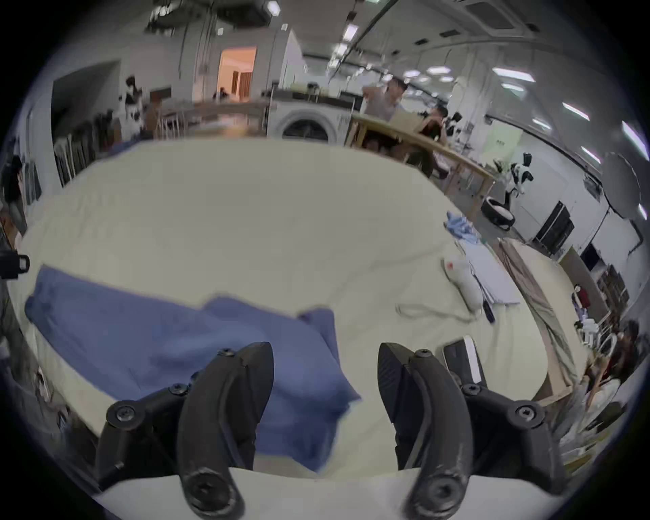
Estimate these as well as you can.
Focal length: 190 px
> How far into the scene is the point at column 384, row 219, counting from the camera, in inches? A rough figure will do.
17 in.
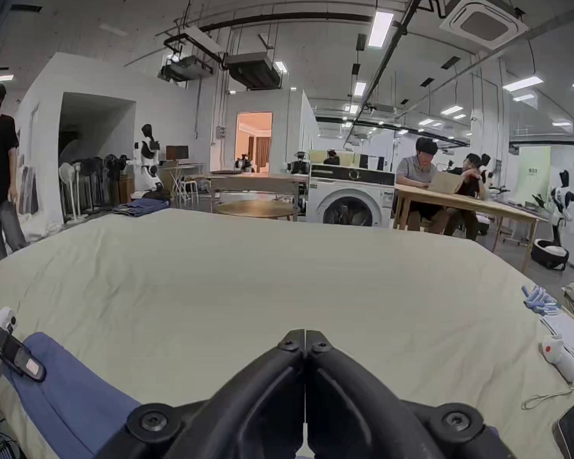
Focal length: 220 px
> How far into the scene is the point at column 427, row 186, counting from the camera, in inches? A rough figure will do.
68 in.
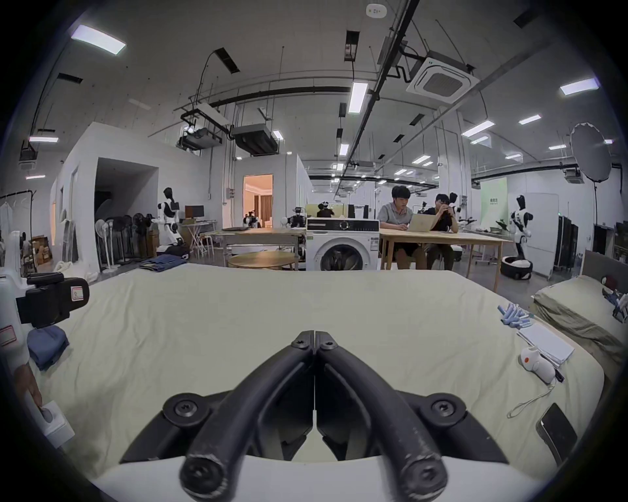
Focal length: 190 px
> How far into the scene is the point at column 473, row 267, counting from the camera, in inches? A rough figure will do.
117 in.
